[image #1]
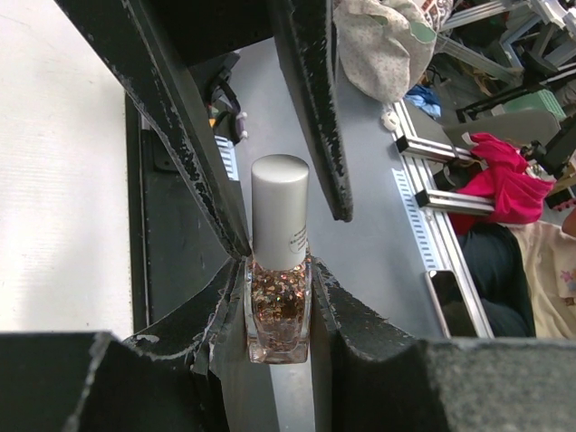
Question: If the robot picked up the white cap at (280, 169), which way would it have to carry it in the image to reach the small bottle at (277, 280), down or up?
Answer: Down

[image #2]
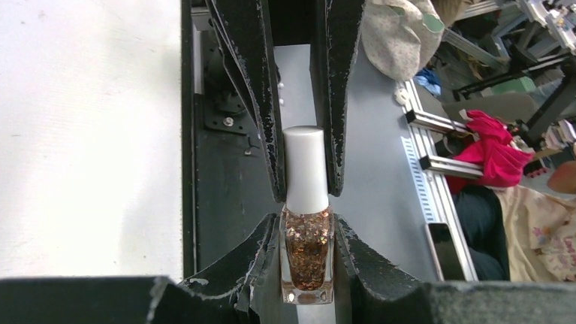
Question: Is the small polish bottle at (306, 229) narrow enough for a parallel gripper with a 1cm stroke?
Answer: Nope

